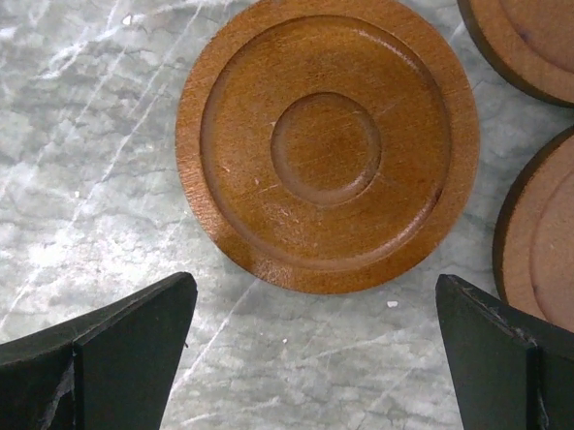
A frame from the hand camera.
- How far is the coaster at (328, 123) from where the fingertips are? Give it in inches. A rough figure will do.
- Around 2 in to the coaster at (328, 123).
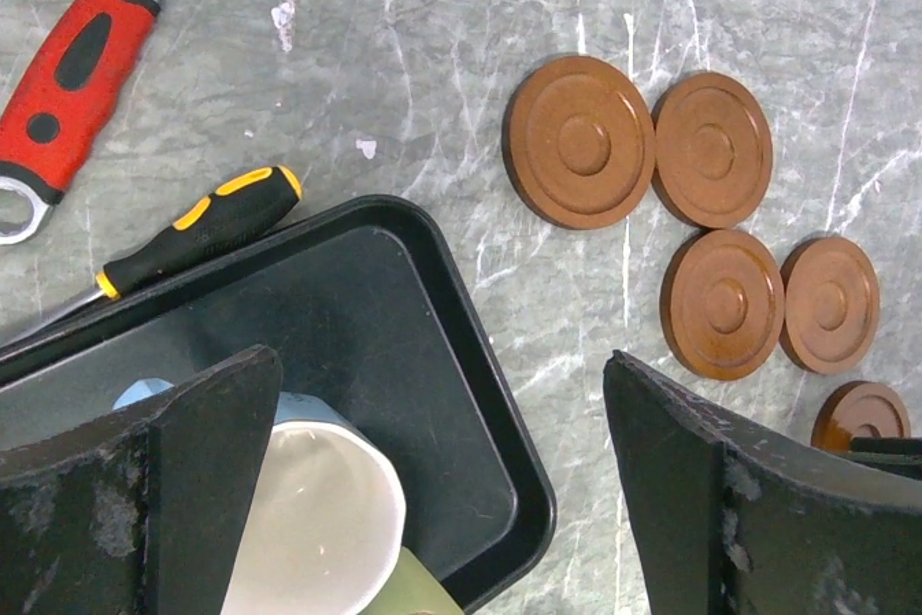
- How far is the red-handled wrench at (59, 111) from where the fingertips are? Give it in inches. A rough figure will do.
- Around 9 in to the red-handled wrench at (59, 111).
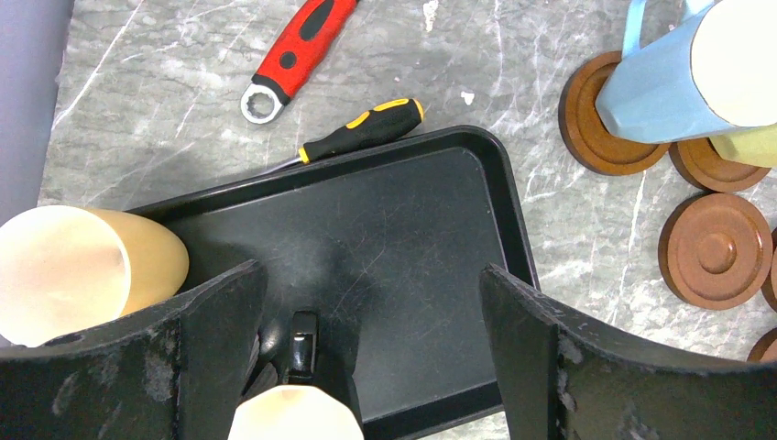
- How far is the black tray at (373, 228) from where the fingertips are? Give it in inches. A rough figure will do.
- Around 7 in to the black tray at (373, 228).
